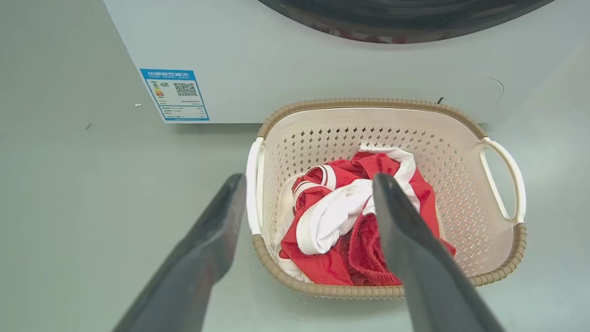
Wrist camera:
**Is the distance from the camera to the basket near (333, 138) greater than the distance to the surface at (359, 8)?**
yes

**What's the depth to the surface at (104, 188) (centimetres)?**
49 centimetres

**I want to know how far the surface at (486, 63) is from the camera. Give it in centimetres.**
43 centimetres

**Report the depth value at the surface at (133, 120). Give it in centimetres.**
56 centimetres

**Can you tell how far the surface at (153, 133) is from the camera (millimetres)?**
549 millimetres

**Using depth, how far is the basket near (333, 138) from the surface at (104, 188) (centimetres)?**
36 centimetres

